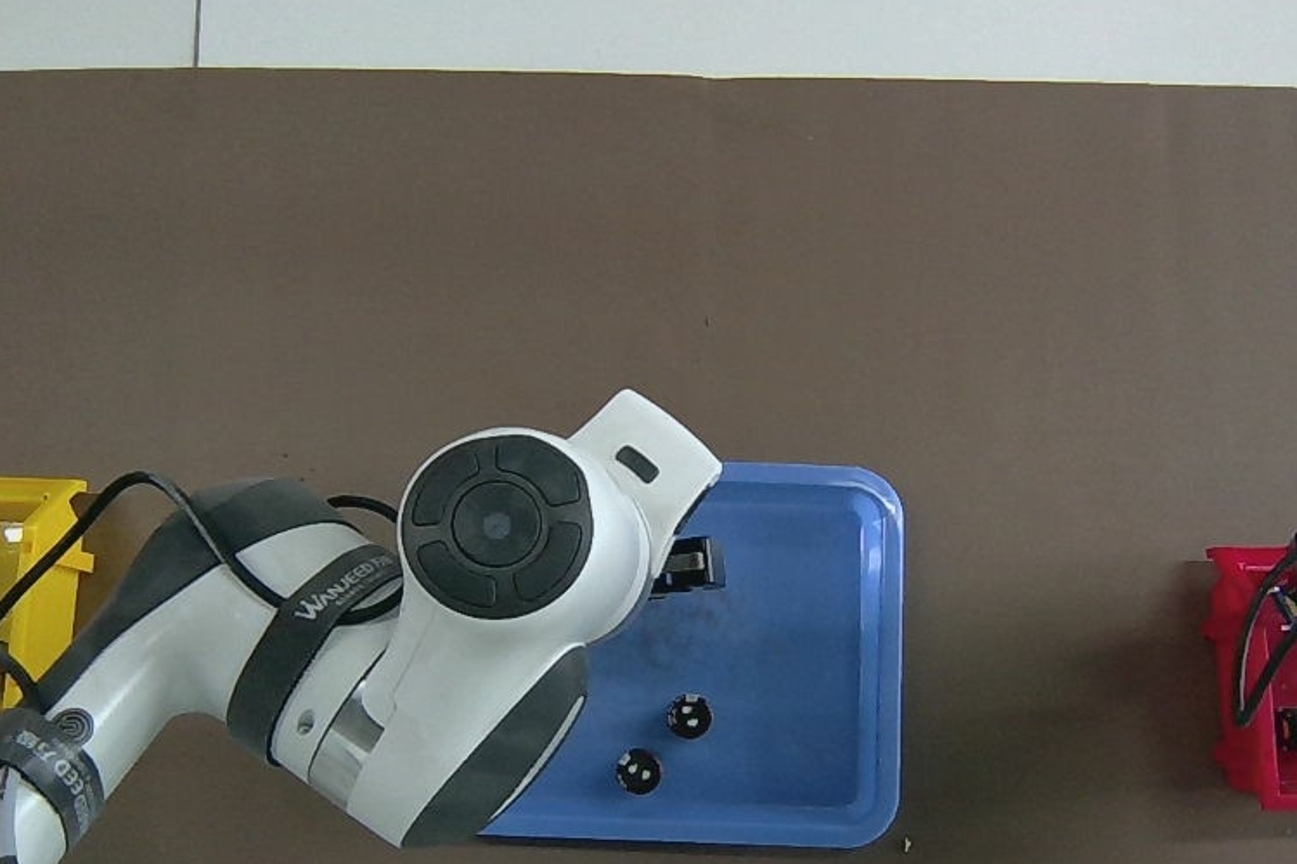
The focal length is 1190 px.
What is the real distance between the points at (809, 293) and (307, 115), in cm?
40.0
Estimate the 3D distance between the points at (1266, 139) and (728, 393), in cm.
44.9
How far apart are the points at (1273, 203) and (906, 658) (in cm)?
44.1
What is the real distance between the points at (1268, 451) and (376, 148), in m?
0.699
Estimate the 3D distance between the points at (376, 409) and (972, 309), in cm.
44.7
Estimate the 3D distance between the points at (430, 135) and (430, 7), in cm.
10.9
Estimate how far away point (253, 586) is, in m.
0.461
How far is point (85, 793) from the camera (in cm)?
42.9
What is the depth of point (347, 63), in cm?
89.8
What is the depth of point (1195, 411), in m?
0.875
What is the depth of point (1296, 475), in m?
0.868
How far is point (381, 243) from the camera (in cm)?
88.7
